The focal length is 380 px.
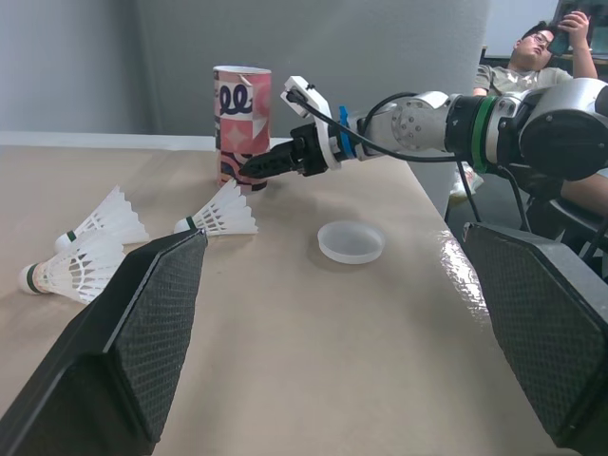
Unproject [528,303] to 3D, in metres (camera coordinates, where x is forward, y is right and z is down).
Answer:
(0.072, 0.043, 0.015)

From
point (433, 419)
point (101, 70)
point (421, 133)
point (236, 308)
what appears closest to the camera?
point (433, 419)

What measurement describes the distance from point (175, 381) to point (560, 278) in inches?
2.96

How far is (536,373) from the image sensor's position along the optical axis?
0.231 ft

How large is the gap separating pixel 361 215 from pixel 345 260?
0.357 feet

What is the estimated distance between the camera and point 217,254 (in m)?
0.35

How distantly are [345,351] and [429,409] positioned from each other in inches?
2.46

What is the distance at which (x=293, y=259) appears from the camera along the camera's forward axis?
0.35 metres

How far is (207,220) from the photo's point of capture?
35.5 cm

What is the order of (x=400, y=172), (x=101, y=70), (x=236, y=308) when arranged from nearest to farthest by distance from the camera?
(x=236, y=308) < (x=400, y=172) < (x=101, y=70)

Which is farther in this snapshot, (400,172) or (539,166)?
(400,172)

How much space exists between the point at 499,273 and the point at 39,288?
11.97 inches

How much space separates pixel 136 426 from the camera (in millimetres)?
63

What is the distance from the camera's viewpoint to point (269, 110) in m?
0.46

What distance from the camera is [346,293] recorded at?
308 mm

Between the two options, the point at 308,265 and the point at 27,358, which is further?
the point at 308,265

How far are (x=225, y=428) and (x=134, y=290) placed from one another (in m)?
0.17

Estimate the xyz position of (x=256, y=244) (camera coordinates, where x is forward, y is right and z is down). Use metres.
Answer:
(0.370, -0.048, 0.018)

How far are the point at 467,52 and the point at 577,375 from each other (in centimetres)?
97.4

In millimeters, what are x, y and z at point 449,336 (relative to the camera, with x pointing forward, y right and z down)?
(269, 104, 80)

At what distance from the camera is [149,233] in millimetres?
377

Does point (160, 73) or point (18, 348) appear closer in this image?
point (18, 348)

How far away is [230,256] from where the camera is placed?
13.77 inches
